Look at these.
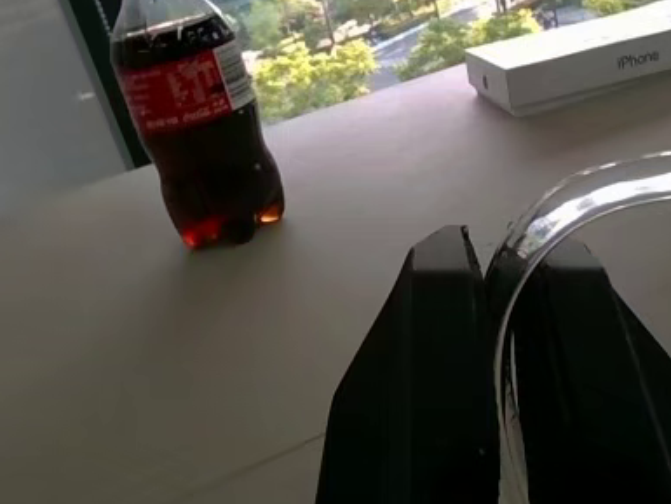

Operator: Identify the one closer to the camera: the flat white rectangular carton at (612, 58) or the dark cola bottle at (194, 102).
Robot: Pretty sure it's the dark cola bottle.
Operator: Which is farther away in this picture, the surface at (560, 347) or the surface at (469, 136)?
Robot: I think the surface at (469, 136).
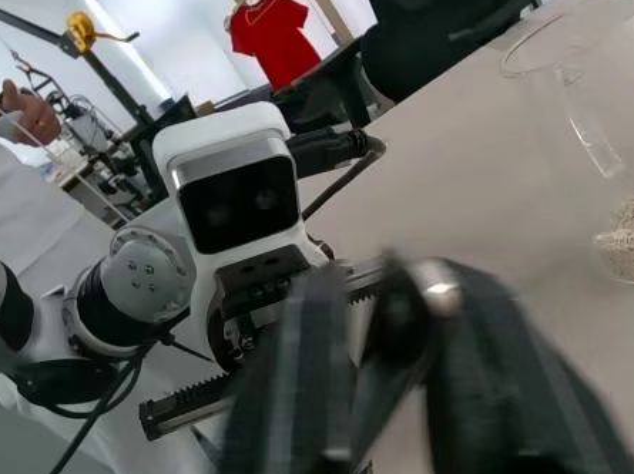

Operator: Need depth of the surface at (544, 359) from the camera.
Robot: Estimated at 6.7cm.
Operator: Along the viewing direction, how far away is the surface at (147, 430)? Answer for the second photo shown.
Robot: About 20.3cm.
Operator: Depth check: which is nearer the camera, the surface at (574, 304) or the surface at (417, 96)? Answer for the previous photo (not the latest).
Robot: The surface at (574, 304) sits closer.
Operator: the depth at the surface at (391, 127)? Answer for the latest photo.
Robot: Estimated at 67.4cm.
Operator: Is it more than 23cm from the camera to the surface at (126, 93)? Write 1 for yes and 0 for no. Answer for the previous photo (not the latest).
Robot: 1
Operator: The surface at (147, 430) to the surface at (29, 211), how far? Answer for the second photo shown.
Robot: I'd say 81.0cm.
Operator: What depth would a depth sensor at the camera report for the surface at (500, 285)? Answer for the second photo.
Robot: The surface at (500, 285) sits about 8.1cm away.
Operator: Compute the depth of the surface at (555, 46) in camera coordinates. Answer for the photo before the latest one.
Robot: Roughly 43.5cm.
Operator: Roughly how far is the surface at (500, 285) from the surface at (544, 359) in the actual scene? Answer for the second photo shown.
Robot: Straight line: 1.6cm.
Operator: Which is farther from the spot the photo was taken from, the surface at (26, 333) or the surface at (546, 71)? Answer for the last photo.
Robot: The surface at (26, 333), I'd say.
